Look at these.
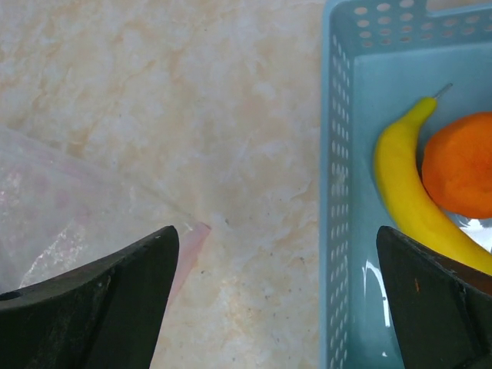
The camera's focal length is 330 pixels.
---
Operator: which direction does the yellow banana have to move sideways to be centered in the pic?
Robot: Left
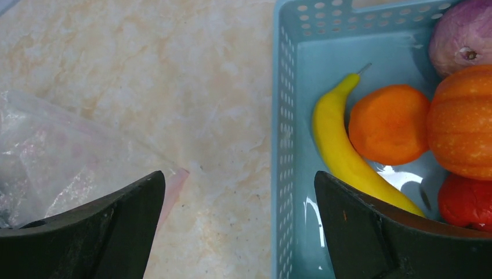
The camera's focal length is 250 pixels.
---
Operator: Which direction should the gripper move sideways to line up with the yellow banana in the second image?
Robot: Right
